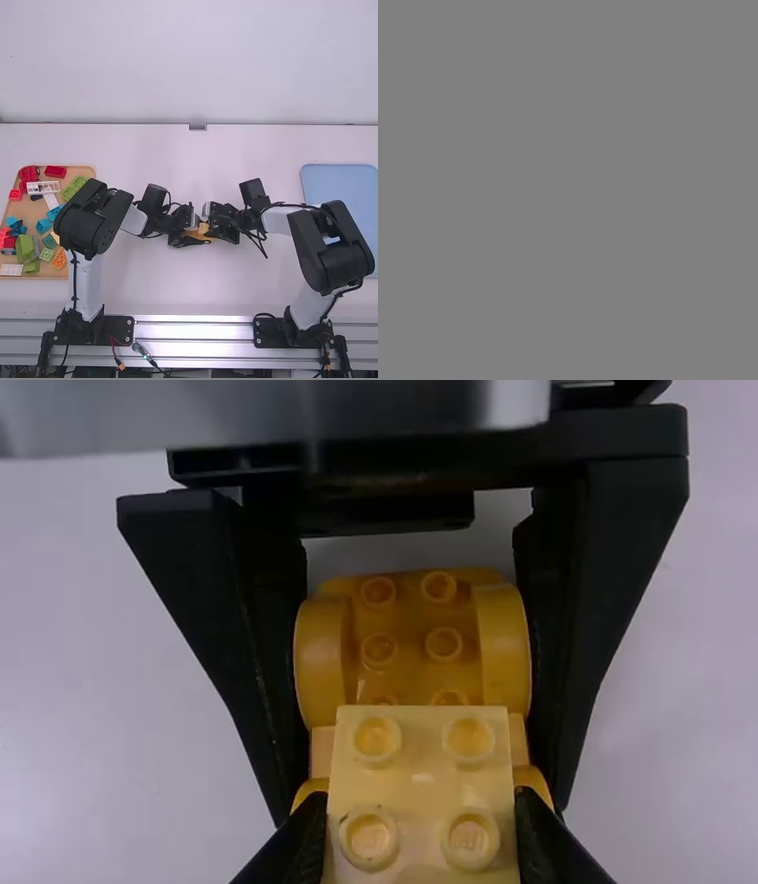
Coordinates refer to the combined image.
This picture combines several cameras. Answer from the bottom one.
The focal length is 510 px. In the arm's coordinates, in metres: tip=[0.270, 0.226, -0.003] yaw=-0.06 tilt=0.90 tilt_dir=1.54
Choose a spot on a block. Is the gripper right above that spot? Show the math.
Block: at (420, 815)
Going straight down, the gripper lands at: (418, 819)
Offset right in the picture ≈ 0.000 m
Offset up in the picture ≈ -0.001 m
Picture right, in the arm's axes = (cos(yaw), sin(yaw)) = (cos(-0.06), sin(-0.06)) = (0.998, -0.060)
Picture up, in the arm's axes = (-sin(yaw), cos(yaw)) = (0.060, 0.998)
Move = offset right × picture right + offset up × picture up = 0.000 × (0.998, -0.060) + (-0.001) × (0.060, 0.998) = (0.000, -0.001) m
Goal = tip + move = (0.270, 0.226) + (0.000, -0.001) = (0.270, 0.225) m
Length of the move = √(0.000² + (-0.001)²) = 0.001 m
Lined up (within 0.02 m)? 0.001 < 0.02, so yes
